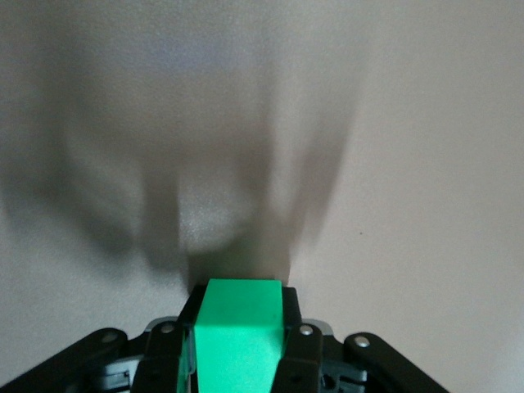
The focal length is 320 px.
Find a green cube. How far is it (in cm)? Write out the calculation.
Pixel: (240, 332)
Edge pixels: (194, 336), (283, 336)
Size in the image = 283 − 194 = 89 px
Real size ≈ 3.4 cm
Depth = focal length × real size ÷ size in the image = 320 × 3.4 ÷ 89 = 12.2 cm
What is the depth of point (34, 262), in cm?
13.9
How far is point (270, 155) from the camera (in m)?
0.136
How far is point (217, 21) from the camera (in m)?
0.113
